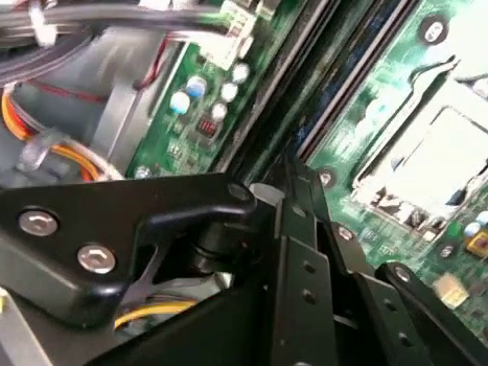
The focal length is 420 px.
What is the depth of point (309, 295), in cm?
8.7
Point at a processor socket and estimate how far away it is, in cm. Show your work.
Location: (447, 139)
Edges: (375, 211), (480, 96)
Size in the image = sqrt((480 - 375)^2 + (211 - 96)^2) = 156 px
True size: about 6.6 cm
Distance = focal length * true size / size in the image = 420 * 6.6 / 156 = 17.8 cm
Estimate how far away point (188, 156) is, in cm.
19.1
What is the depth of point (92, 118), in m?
0.197
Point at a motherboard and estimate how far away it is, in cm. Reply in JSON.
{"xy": [457, 161], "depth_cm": 18.0}
